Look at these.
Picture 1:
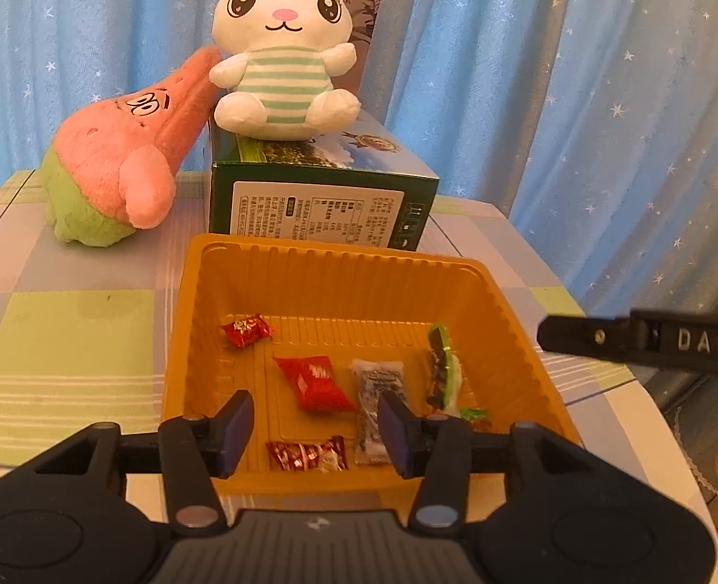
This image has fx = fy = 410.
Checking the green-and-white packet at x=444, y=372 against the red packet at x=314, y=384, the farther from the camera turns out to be the green-and-white packet.
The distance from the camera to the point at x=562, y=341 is 0.173 metres.
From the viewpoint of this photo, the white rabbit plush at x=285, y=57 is 0.282 metres away.
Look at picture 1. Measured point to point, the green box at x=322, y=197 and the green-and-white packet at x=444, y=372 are 0.173 metres apart.
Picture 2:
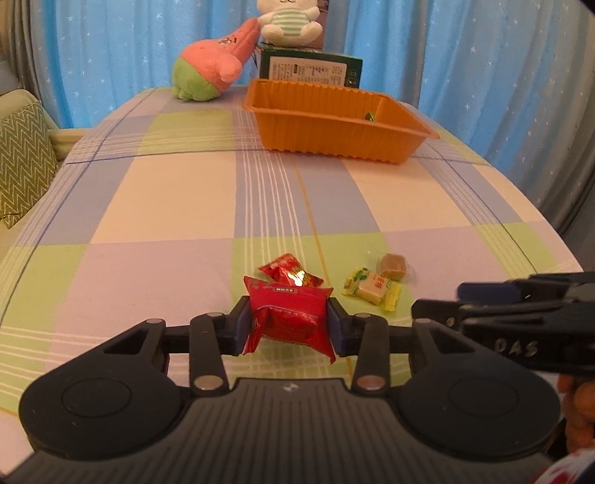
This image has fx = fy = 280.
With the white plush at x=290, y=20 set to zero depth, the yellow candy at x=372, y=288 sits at -0.203 metres.
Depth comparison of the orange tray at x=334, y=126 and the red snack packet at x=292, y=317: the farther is the orange tray.
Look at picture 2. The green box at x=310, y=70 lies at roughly 0.459 metres from the camera.
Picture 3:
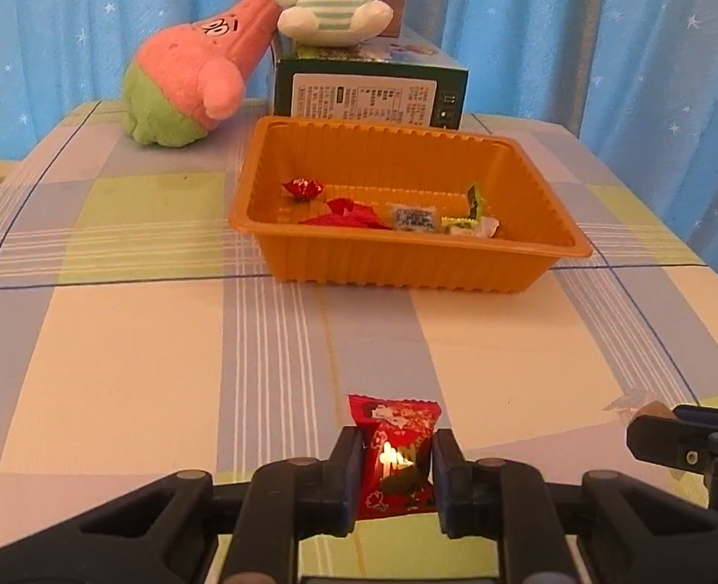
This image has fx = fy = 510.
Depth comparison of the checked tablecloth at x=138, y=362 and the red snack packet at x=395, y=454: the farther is the checked tablecloth.
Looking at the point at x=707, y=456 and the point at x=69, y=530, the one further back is the point at x=707, y=456.
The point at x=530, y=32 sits 0.750 metres from the camera.
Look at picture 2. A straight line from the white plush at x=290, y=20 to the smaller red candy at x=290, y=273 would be 0.479 metres long.
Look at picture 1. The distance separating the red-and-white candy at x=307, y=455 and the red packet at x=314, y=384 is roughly 0.049 metres.
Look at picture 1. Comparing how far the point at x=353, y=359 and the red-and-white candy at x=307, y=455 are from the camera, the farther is the point at x=353, y=359.
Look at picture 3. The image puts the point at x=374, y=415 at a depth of 0.155 metres.
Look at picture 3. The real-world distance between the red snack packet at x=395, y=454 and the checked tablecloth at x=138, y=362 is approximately 0.242 metres.
